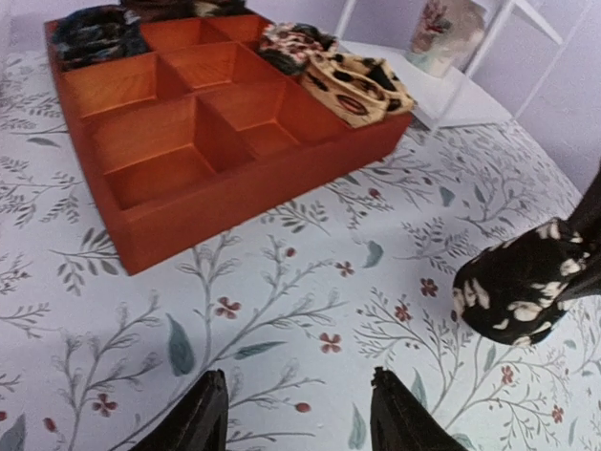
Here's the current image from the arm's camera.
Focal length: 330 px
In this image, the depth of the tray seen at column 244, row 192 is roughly seven inches.
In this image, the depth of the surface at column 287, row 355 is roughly seven inches.
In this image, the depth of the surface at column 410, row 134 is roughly fourteen inches.
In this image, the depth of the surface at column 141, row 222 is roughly six inches.
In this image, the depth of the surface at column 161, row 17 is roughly eleven inches.
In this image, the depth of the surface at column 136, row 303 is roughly six inches.
